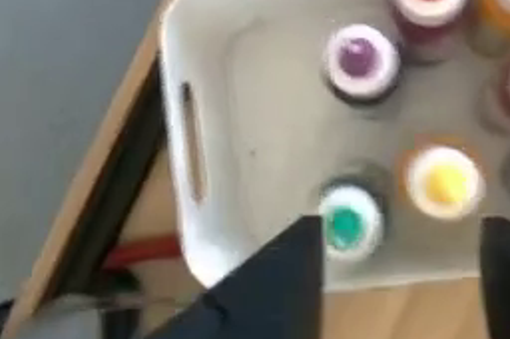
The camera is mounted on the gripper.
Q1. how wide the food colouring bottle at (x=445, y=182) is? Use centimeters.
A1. Around 3 cm

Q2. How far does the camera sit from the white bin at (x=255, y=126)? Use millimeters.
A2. Around 348 mm

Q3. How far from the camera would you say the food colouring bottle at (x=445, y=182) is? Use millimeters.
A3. Around 238 mm

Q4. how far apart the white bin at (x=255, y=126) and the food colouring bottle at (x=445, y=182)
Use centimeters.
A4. Around 14 cm

